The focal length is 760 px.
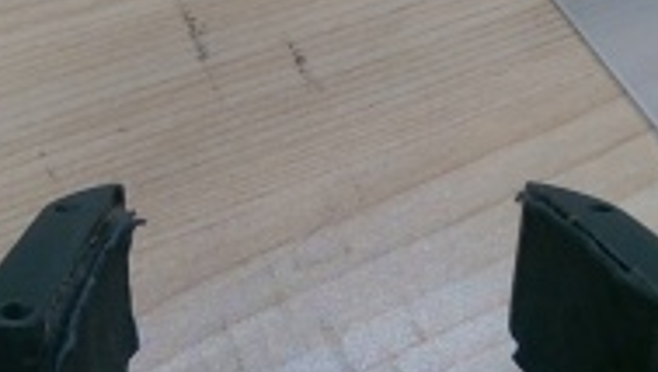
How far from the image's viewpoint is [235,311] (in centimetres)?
15.1

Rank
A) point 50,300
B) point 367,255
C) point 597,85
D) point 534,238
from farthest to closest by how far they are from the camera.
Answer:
point 597,85 > point 367,255 > point 534,238 > point 50,300

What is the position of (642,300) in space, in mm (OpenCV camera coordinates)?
(31, 11, 78)

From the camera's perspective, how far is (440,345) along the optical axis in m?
0.15

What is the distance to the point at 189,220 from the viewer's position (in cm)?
16.0

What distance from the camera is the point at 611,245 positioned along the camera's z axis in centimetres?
8.7

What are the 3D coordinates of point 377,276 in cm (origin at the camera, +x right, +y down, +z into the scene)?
(0.9, 1.9, 15.7)

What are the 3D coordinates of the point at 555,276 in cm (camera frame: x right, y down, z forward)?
(2.7, 1.1, 9.6)

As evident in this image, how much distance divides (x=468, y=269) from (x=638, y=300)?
8.0 cm

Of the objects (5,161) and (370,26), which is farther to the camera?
(370,26)

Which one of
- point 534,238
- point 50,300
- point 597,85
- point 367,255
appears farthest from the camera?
point 597,85

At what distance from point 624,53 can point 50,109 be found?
13.5 cm

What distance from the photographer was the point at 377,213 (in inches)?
6.43

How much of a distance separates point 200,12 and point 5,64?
5.0 cm

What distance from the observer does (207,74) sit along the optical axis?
17.8 cm

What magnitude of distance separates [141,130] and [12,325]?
109 mm

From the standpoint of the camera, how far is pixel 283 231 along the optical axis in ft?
0.53

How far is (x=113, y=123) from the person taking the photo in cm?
17.0

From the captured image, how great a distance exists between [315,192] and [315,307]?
0.03 m

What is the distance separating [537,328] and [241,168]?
0.08 metres

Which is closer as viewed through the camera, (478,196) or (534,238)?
(534,238)

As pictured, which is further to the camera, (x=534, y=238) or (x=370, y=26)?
(x=370, y=26)

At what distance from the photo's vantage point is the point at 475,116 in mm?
177
